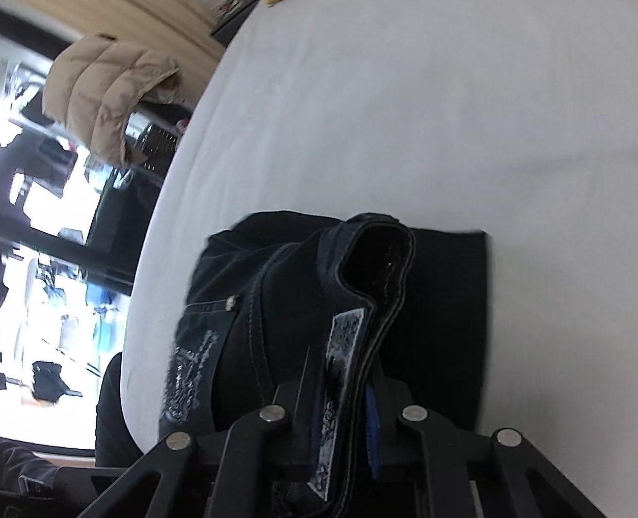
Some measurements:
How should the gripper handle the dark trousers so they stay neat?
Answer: Hold the folded layers together gently and keep them flat while moving them.
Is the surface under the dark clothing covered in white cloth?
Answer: Yes, the surface is covered in white cloth.
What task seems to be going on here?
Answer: Folding a pair of dark jeans
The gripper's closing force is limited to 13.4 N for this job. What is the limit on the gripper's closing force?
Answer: 13.4 N
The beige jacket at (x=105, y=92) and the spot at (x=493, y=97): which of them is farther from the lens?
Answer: The beige jacket
